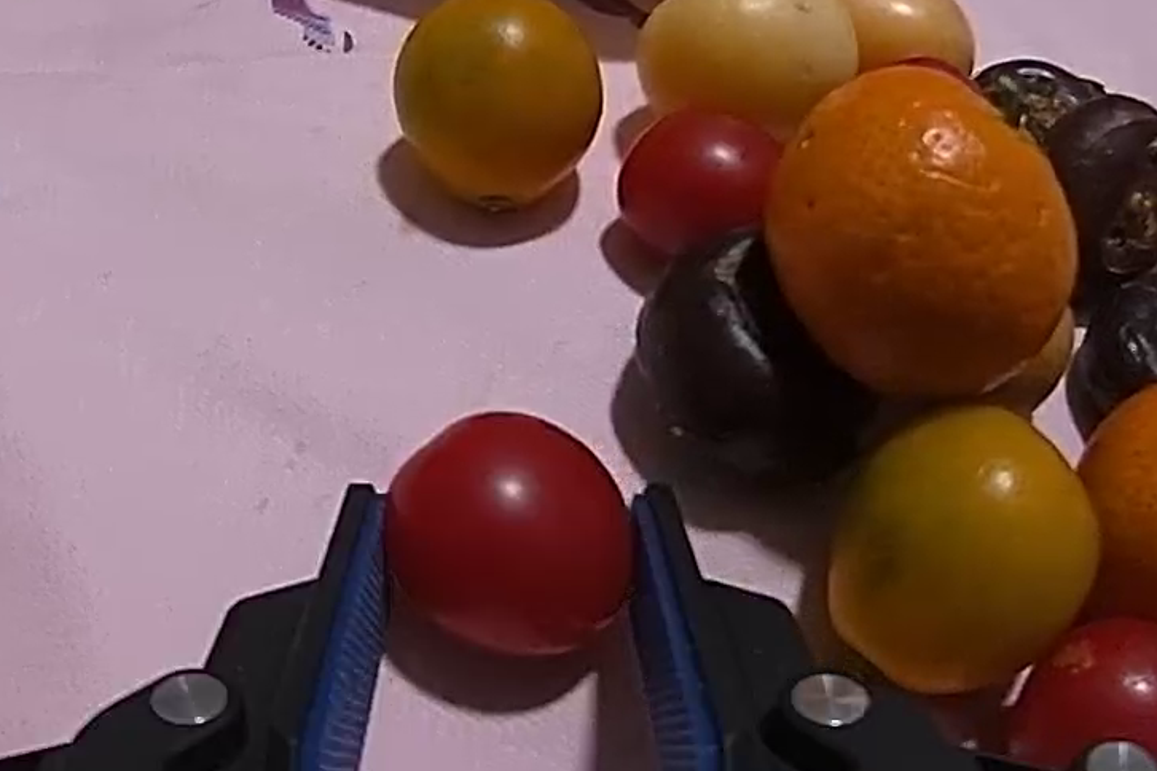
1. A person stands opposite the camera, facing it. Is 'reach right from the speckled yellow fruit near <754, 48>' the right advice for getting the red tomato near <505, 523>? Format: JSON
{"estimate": "yes"}
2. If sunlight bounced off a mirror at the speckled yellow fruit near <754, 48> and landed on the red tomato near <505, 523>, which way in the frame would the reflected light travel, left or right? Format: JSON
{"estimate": "left"}
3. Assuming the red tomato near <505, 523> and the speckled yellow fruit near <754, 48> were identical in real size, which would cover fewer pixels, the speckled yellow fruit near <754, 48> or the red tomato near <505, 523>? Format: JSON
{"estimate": "the speckled yellow fruit"}
